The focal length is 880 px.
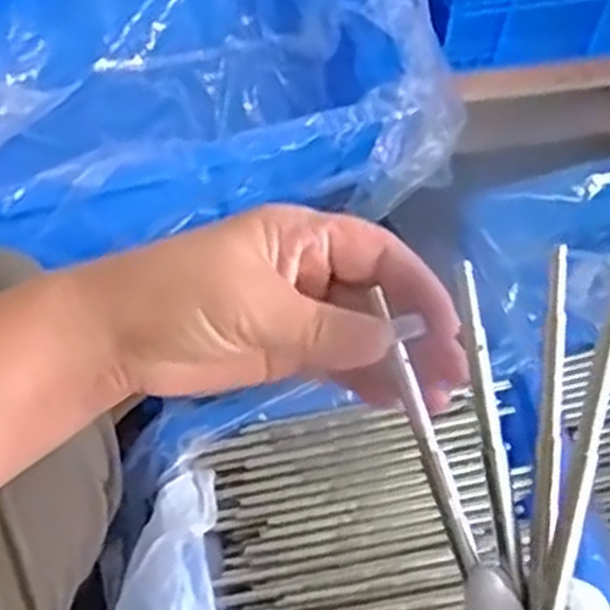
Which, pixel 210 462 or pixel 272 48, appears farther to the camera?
pixel 272 48

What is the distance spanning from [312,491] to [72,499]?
0.857 ft

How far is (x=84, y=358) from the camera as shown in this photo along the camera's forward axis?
0.34 meters

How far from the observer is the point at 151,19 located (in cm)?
82.4

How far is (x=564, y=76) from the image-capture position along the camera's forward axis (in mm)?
957

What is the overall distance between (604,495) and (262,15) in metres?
0.55

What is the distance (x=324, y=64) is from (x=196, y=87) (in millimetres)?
111

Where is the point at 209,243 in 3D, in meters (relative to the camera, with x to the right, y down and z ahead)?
(-0.037, -0.022, 0.349)

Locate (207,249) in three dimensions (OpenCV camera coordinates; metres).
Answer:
(-0.037, -0.020, 0.347)

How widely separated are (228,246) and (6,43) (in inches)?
22.20

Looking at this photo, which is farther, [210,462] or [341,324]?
[210,462]

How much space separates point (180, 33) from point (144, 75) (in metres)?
0.06

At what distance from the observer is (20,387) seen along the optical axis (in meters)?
0.34

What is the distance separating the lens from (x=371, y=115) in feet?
2.19

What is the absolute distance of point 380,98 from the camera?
672mm

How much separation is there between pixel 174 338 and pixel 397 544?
38.0 centimetres

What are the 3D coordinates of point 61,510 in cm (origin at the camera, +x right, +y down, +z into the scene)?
(-13.1, 11.0, 46.1)

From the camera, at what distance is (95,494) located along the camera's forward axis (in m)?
0.47

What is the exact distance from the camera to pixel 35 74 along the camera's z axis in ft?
2.62

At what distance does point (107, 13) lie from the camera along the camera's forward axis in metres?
0.83

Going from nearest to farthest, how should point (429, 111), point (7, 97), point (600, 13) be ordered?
point (429, 111)
point (7, 97)
point (600, 13)

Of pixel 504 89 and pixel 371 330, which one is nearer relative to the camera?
pixel 371 330

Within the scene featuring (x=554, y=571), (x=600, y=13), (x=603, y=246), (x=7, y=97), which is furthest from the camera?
(x=603, y=246)
